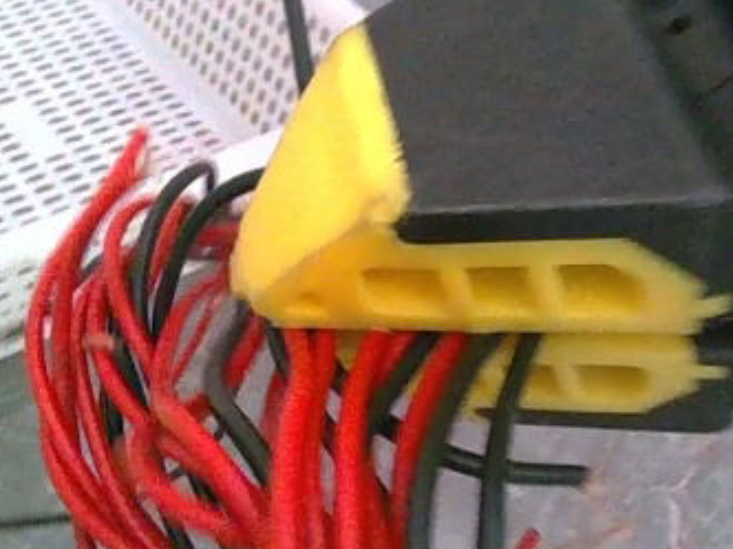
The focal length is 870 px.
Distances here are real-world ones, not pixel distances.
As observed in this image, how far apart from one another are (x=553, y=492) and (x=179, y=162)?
10.57 inches

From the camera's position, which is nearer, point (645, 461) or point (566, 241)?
point (566, 241)

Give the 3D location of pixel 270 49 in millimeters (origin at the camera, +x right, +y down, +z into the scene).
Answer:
(-51, -121, 480)

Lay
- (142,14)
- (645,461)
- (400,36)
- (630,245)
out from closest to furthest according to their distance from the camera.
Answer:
(630,245)
(400,36)
(645,461)
(142,14)

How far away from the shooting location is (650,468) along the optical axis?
40.3 cm

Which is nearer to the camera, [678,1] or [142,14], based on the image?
[678,1]

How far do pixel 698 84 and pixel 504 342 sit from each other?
1.57 inches

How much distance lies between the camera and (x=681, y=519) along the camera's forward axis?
1.268ft

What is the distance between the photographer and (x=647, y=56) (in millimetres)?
97

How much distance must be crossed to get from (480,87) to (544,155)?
1.4 centimetres

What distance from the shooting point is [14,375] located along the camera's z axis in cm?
39.3

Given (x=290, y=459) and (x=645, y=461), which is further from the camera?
(x=645, y=461)

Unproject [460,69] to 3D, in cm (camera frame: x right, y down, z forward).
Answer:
(1.1, -2.5, 10.5)

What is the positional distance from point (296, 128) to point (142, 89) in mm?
438

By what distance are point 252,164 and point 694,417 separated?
0.846 feet

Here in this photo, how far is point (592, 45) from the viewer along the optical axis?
101 millimetres

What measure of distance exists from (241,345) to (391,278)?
0.093ft

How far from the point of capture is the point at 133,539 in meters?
0.134

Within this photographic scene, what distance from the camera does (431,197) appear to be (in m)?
0.096

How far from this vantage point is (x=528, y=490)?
1.267 ft

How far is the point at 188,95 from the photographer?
1.736ft

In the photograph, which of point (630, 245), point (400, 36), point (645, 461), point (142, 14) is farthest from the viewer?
point (142, 14)

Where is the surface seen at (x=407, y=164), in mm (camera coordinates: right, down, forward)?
(5, -13, 100)
